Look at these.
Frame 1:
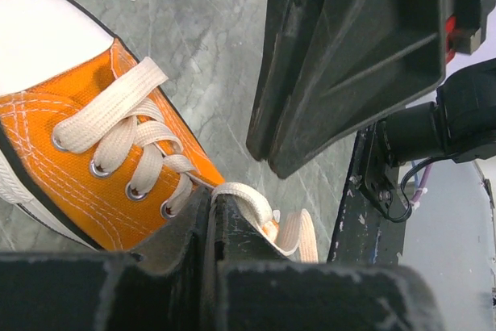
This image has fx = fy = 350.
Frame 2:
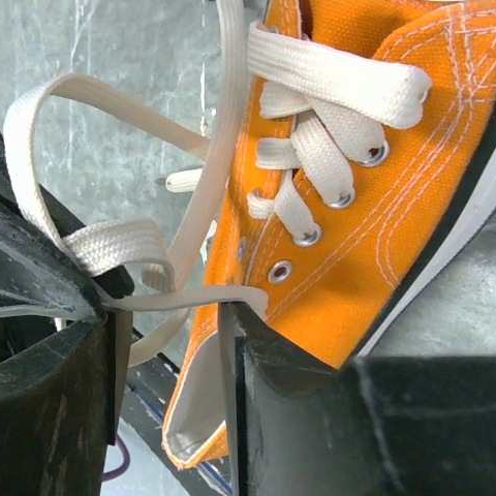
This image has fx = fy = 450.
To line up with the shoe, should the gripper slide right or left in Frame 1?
left
